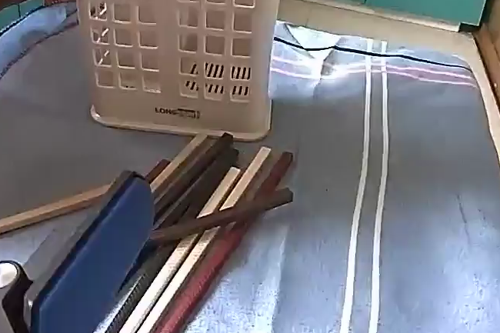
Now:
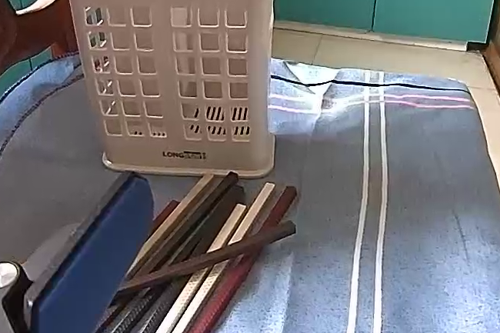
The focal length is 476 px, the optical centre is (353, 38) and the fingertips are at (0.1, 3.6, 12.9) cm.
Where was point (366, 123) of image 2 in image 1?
[367, 92]
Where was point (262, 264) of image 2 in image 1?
[255, 233]
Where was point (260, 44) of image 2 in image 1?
[268, 0]
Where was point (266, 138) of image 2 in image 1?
[265, 101]
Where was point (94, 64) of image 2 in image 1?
[90, 10]
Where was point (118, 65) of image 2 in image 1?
[116, 13]
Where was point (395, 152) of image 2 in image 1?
[397, 125]
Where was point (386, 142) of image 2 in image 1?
[388, 114]
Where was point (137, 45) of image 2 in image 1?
out of view
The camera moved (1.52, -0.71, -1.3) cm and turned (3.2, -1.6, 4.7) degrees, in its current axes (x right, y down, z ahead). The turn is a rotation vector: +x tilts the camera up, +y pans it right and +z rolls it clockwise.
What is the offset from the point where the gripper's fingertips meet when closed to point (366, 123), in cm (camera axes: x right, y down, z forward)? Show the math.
Match in image 1: (367, 92)
Lens distortion: small
Without the rotation = (367, 92) rotated by (-3.2, 1.6, -4.7) degrees = (386, 117)
Disparity in x = 386 - 366 = 20 px
Pixels from centre = 386 - 353 = 33 px
Depth = (focal length * move right - pixels from centre * move ahead) / disparity = (476 * 1.52 - 33 * (-1.3)) / 20 = (723.52 - (-42.9)) / 20 = 766.42 / 20 = 38.3 cm
Right of the camera = (x - centre x) * depth / focal length = (366 - 353) * 38.3 / 476 = 1.0 cm
Down from the camera = (y - centre y) * depth / focal length = (123 - 38) * 38.3 / 476 = 6.8 cm
Offset = (right, down, depth) - fingertips = (1.0, 6.8, 38.3) - (0.1, 3.6, 12.9) = (0.9, 3.2, 25.4) cm
Between the fingers? no
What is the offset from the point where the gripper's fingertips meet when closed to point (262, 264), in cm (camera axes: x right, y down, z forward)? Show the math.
Match in image 1: (255, 233)
Lens distortion: too large to triangulate
Depth by eye: about 25.7 cm
Right of the camera: about -5.4 cm
Down from the camera: about 13.5 cm
Offset = (right, down, depth) - fingertips = (-5.4, 13.5, 25.7) - (0.1, 3.6, 12.9) = (-5.5, 9.9, 12.8) cm
Between the fingers? no
